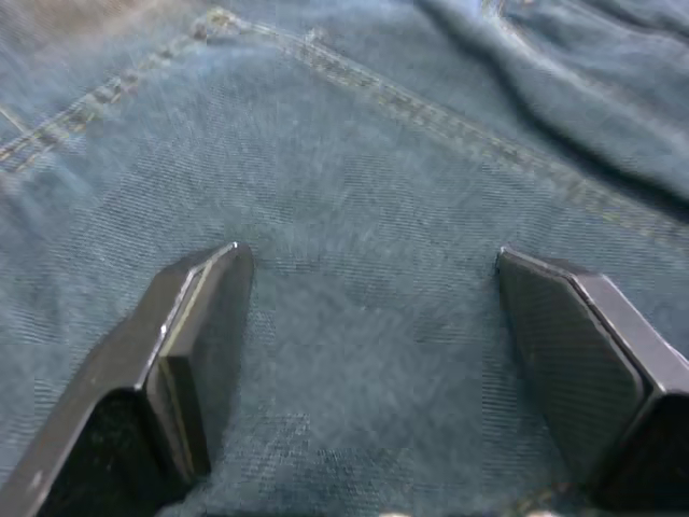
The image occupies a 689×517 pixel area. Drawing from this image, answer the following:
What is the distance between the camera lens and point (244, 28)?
156 mm

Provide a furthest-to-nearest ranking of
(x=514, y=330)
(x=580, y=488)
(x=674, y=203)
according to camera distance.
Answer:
(x=674, y=203) → (x=514, y=330) → (x=580, y=488)

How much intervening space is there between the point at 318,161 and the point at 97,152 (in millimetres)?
67

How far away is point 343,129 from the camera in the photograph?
13.1cm

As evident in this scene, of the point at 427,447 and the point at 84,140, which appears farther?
the point at 84,140

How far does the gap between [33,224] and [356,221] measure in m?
0.085

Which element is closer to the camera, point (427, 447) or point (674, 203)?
point (427, 447)

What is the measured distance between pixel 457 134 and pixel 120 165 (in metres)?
0.103

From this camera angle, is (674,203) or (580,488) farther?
(674,203)

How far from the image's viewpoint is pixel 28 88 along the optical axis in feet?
0.465

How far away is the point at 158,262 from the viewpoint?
0.107 metres

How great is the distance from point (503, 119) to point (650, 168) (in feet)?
0.149

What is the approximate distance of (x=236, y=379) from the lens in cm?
8.0

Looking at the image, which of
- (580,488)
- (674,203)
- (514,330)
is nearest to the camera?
(580,488)

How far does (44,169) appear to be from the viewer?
12.2cm

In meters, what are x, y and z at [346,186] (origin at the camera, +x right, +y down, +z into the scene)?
(0.001, -0.020, 0.120)

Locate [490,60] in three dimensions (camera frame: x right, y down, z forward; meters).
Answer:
(0.053, -0.070, 0.150)

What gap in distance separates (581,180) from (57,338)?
0.477 feet

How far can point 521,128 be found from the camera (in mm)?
136

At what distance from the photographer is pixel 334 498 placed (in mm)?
79

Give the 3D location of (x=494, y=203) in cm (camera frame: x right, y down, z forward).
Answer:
(4.4, -1.5, 12.1)

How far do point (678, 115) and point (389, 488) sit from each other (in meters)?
0.146

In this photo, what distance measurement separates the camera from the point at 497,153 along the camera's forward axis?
13.0cm
